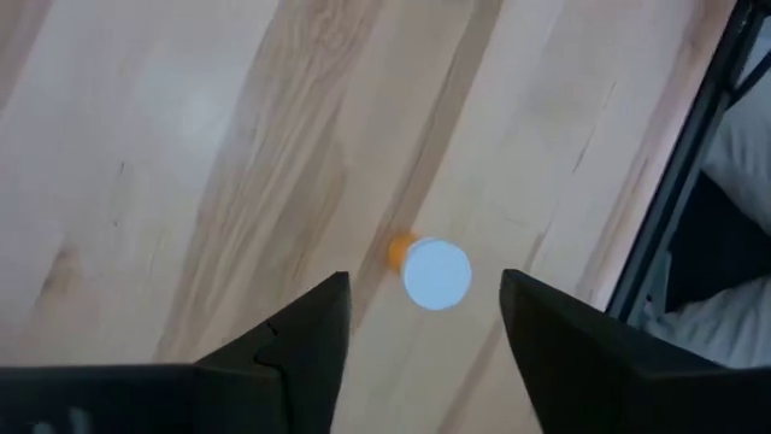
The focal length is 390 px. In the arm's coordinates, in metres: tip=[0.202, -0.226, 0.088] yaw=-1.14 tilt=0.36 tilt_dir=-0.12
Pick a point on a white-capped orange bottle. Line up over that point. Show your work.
White-capped orange bottle: at (430, 271)
Going straight down, the gripper lands at: (396, 266)
Gap right in the picture ~ 0.013 m
Gap up in the picture ~ -0.001 m
Picture right, in the arm's axes = (cos(yaw), sin(yaw)) = (cos(-1.14), sin(-1.14)) = (0.418, -0.909)
Picture up, in the arm's axes = (-sin(yaw), cos(yaw)) = (0.909, 0.418)
Move = gap right * picture right + gap up * picture up = 0.013 * (0.418, -0.909) + (-0.001) * (0.909, 0.418) = (0.005, -0.012) m
Target = tip + move = (0.202, -0.226) + (0.005, -0.012) = (0.207, -0.238) m
Length of the move = sqrt(0.005**2 + (-0.012)**2) = 0.013 m
Lined up before moving (within 0.02 m)? 0.013 < 0.02, so yes
